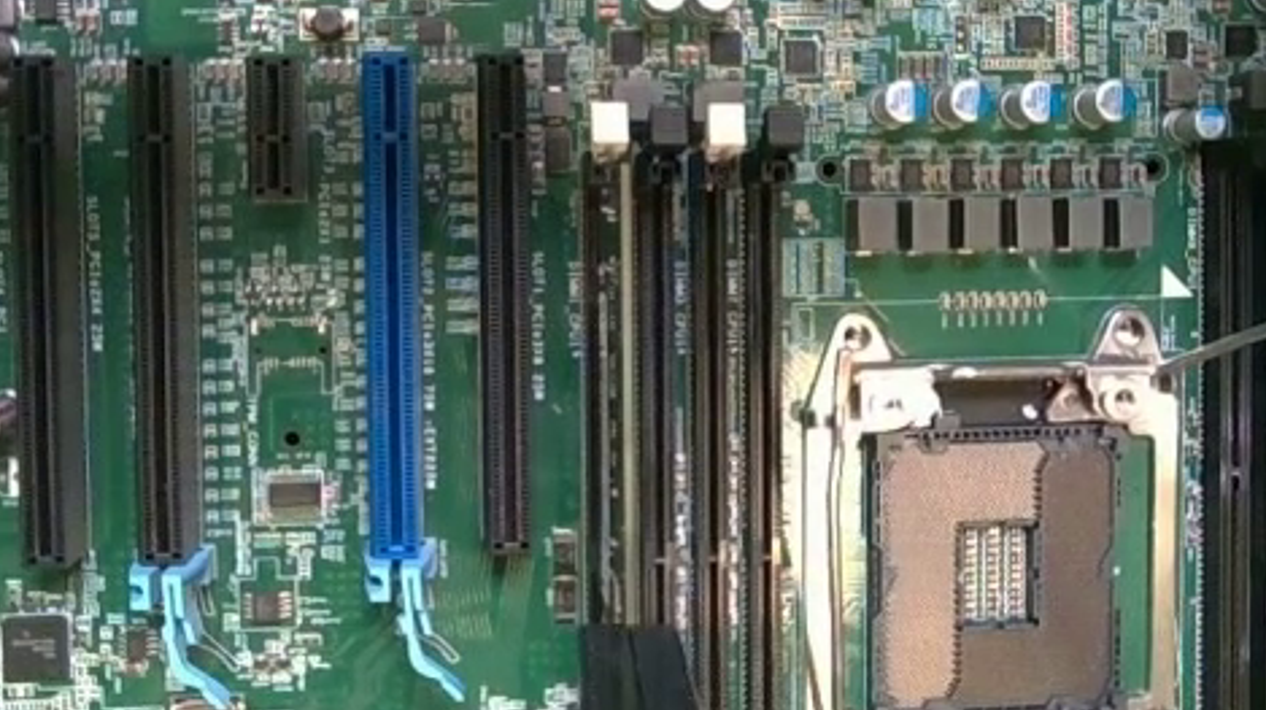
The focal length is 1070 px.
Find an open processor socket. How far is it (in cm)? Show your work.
Position in the image: (1005, 562)
Edges: (794, 542), (1178, 542)
Apparent size = 1178 − 794 = 384 px
Actual size ≈ 8.0 cm
Distance = focal length × actual size ÷ apparent size = 1070 × 8.0 ÷ 384 = 22.3 cm
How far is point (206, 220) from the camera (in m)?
0.197
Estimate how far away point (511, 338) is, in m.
0.195
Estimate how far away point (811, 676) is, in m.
0.206
